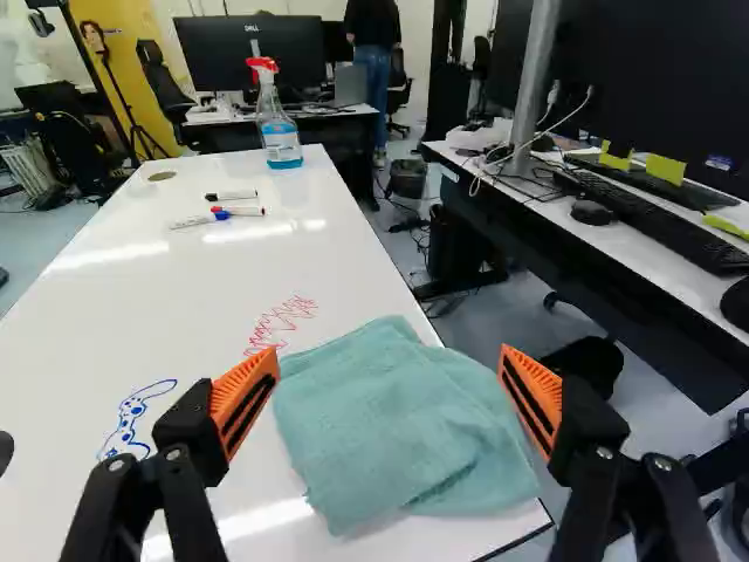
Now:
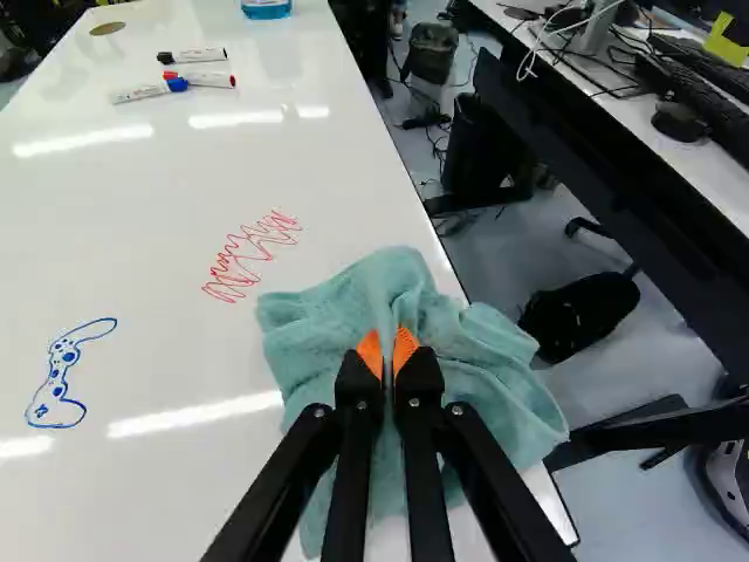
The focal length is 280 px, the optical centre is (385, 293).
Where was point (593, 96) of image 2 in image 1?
[525, 202]
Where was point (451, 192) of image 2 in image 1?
[437, 279]
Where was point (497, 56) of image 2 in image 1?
[455, 180]
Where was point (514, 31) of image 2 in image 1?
[463, 164]
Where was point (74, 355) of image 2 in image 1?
[141, 409]
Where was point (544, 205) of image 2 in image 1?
[521, 284]
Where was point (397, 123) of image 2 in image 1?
[385, 228]
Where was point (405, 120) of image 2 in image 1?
[391, 225]
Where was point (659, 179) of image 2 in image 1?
[586, 253]
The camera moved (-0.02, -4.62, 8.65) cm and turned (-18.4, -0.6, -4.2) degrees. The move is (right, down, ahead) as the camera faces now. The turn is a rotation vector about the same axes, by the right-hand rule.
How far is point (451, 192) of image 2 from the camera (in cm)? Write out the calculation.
Same point in image 1: (437, 279)
Lens distortion: small
With the camera's turn undone = (437, 279) rotated by (18.4, 0.6, 4.2) degrees = (448, 188)
Disparity in y = 188 - 192 = -4 px, too small to triangulate
Depth ~ 145.8 cm
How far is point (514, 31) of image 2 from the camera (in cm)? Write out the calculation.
Same point in image 1: (463, 164)
Lens distortion: too large to triangulate
Depth ~ 61.5 cm
